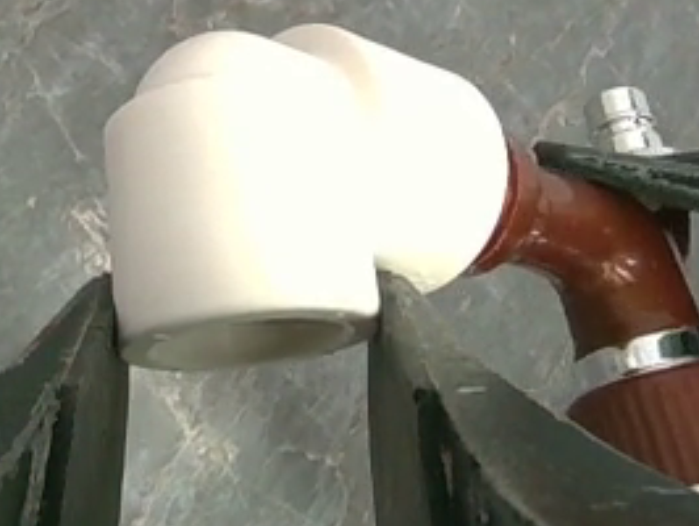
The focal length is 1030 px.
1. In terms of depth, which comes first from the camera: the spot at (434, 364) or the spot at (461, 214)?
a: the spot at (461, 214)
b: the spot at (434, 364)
b: the spot at (434, 364)
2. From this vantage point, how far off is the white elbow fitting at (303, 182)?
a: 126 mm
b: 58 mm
a: 126 mm
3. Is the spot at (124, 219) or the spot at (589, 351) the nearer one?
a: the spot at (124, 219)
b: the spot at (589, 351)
a: the spot at (124, 219)
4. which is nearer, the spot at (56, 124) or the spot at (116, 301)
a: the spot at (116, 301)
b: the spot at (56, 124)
a: the spot at (116, 301)
